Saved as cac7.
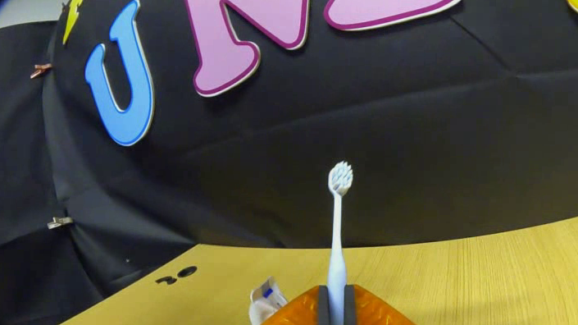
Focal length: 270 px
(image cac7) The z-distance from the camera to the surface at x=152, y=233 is 711 millimetres.
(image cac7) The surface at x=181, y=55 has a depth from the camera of 346 millimetres.
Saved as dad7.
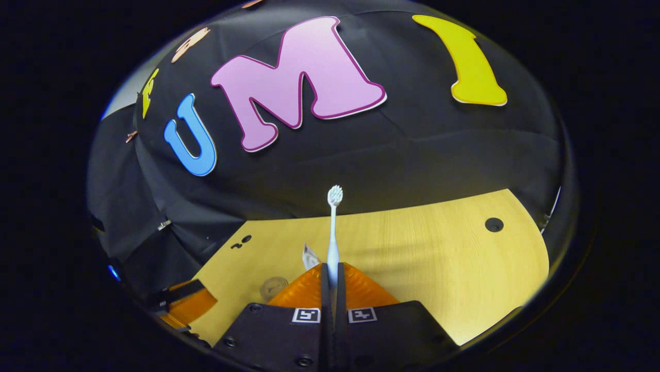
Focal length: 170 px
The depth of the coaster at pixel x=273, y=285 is 350 millimetres.
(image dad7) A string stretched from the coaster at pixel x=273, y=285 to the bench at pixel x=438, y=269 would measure 390 millimetres.
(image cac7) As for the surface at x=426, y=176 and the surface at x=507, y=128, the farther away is the surface at x=426, y=176.
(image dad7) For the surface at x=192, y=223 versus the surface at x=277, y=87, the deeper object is the surface at x=192, y=223.
